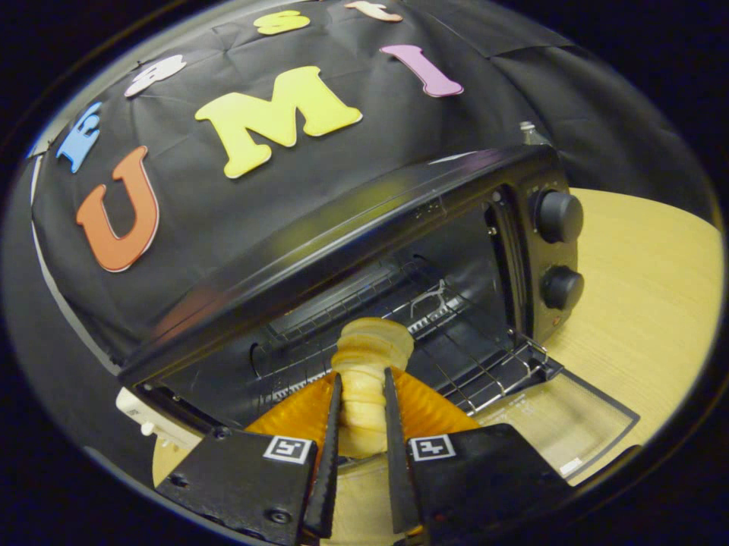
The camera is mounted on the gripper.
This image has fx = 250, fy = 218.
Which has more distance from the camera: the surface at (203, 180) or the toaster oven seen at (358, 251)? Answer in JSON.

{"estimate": "surface at (203, 180)"}

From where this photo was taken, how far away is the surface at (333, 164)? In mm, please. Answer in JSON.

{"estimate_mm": 491}

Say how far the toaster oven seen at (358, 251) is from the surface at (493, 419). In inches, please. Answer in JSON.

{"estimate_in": 6.7}

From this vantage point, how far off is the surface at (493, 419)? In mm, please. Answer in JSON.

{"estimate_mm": 130}

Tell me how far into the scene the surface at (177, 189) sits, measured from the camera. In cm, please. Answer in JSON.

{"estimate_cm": 39.3}

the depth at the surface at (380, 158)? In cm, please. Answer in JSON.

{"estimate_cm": 51.4}

